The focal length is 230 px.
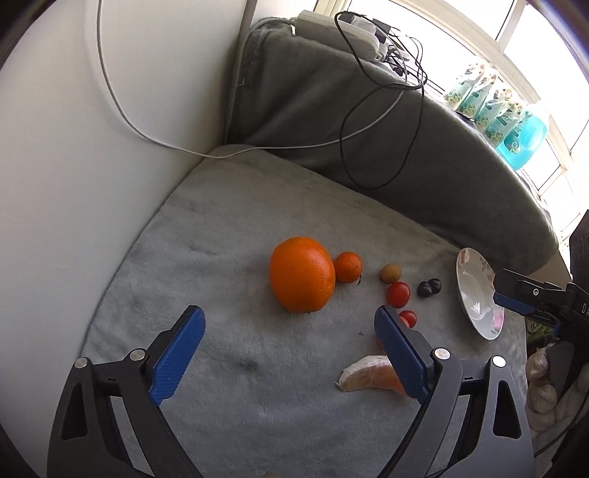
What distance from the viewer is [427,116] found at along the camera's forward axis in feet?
0.771

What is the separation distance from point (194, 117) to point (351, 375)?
0.349 m

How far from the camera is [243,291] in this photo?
0.222 meters

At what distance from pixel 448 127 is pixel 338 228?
23.0 cm

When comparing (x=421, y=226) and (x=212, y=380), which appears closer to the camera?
(x=212, y=380)

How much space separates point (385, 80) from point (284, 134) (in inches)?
6.98

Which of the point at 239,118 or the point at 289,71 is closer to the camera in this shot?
the point at 289,71

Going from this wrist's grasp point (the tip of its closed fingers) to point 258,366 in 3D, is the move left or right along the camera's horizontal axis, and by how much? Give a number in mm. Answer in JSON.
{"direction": "left", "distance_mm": 28}

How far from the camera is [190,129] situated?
24.3 cm

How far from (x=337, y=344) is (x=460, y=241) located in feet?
1.212

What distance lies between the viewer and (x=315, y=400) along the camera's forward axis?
181 millimetres

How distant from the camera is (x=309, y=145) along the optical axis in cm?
34.0

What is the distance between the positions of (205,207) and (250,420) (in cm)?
24.0

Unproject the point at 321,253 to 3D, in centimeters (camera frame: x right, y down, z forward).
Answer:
(3.0, 0.9, 21.1)

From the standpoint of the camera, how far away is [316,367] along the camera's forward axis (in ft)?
0.652

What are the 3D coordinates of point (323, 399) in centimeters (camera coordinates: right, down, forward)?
(3.3, 15.3, 18.3)

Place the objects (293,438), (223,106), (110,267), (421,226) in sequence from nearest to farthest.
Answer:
(293,438)
(110,267)
(223,106)
(421,226)

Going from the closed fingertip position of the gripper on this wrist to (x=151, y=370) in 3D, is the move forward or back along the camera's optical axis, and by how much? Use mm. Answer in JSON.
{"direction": "back", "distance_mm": 72}

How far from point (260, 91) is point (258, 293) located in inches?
10.71

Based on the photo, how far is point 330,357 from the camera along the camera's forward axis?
0.208 m

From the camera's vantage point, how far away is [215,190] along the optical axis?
279mm

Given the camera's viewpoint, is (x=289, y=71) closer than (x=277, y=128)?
Yes

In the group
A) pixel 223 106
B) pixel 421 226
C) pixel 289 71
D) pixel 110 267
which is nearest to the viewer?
pixel 110 267

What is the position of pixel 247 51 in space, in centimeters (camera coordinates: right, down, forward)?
(-5.7, -25.7, 21.6)

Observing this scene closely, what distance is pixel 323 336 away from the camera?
22.1 cm

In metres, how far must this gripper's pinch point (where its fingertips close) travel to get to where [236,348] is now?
0.098

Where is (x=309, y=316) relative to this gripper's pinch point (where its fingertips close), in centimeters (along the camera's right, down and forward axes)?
(2.0, 4.1, 9.8)
